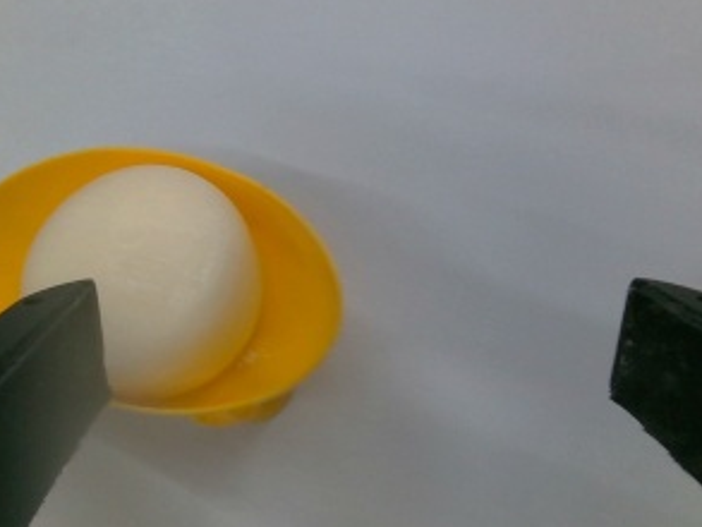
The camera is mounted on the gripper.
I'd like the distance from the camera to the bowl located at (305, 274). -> Roughly 15.9 cm from the viewpoint.
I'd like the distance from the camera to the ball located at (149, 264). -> Roughly 14.3 cm from the viewpoint.
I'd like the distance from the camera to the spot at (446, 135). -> Roughly 21.8 cm from the viewpoint.
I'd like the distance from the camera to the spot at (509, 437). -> Roughly 16.9 cm from the viewpoint.
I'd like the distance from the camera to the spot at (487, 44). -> Roughly 23.5 cm from the viewpoint.
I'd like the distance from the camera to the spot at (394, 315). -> Roughly 18.9 cm from the viewpoint.
